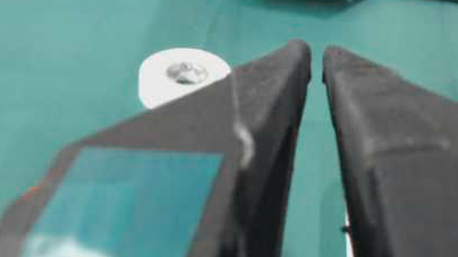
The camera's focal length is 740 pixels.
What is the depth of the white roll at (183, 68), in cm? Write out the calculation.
Actual span ≈ 7.4 cm
Endpoints: (138, 87), (216, 55)
Span in the image = √((216 - 138)² + (87 - 55)²) = 84 px
Depth = focal length · actual span / span in the image = 740 · 7.4 / 84 = 65.2 cm
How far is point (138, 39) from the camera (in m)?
0.680
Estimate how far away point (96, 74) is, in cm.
62.3
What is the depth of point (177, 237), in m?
0.078
